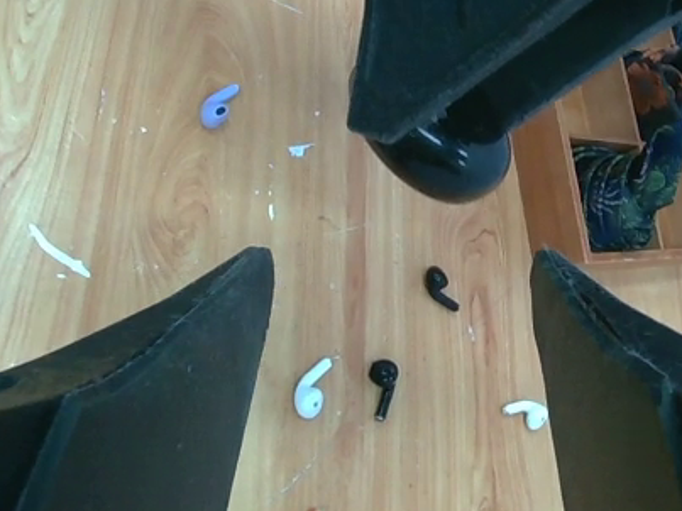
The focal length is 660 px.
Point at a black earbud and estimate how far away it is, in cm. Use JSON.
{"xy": [435, 276], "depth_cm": 40.9}
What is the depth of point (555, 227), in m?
0.457
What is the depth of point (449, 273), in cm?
42.7
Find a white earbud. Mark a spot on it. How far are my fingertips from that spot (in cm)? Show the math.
Where the fingertips would meet: pixel (399, 265), depth ≈ 14.9 cm
White earbud: pixel (307, 395), depth ≈ 33.9 cm
Ahead = object depth - fingertip depth = 33.9 - 14.9 = 19.0 cm
Right of the fingertips ≈ -5.6 cm
Down from the fingertips ≈ 9.2 cm
Straight-line distance = √(ahead² + right² + down²) = √(19.0² + (-5.6)² + 9.2²) = 21.8 cm
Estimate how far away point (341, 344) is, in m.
0.368
